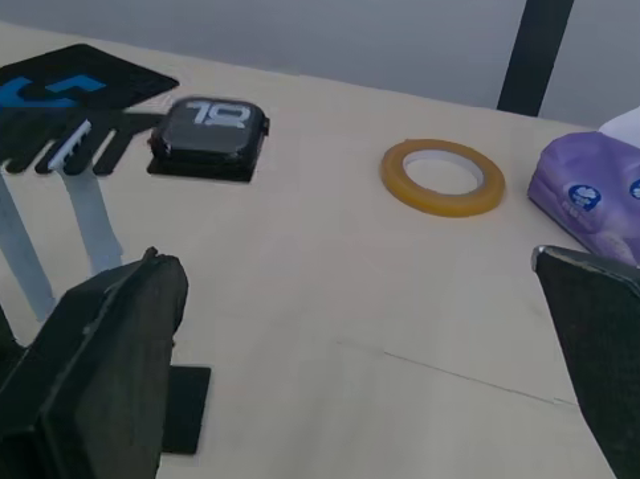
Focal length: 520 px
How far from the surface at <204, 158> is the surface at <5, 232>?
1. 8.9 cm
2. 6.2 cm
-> 1. 8.9 cm
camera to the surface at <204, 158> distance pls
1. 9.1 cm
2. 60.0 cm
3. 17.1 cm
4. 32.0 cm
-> 3. 17.1 cm
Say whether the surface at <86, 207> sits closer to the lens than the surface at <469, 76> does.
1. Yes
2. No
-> 1. Yes
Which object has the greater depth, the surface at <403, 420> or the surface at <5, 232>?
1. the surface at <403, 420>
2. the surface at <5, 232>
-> 1. the surface at <403, 420>
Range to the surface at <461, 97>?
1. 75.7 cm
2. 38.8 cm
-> 1. 75.7 cm
